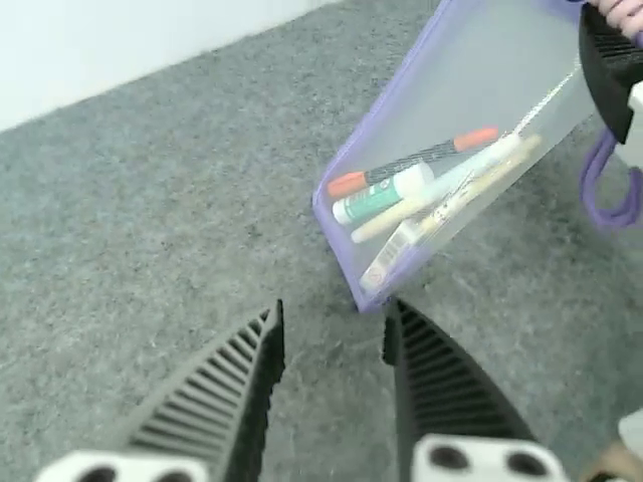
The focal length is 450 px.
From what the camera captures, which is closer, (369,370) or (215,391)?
(215,391)

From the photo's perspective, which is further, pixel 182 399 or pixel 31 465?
pixel 31 465

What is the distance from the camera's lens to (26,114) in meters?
0.454

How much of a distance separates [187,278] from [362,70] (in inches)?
11.22

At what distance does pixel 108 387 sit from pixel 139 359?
0.025 meters

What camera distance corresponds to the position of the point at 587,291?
1.097 ft

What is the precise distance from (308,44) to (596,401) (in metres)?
0.432

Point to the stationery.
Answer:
[417,186]

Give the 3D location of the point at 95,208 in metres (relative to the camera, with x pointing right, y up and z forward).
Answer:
(-0.194, 0.029, 0.394)

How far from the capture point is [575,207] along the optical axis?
14.73 inches

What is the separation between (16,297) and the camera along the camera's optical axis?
350 mm

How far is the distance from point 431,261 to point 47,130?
0.391m

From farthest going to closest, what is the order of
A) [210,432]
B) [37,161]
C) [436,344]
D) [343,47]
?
[343,47] → [37,161] → [436,344] → [210,432]

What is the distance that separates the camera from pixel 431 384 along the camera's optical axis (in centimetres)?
9.9

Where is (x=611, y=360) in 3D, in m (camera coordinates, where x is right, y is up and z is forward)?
(0.196, -0.081, 0.307)

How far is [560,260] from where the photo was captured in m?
0.349

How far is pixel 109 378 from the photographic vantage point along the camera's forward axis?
0.313 metres

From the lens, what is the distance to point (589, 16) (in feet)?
0.640
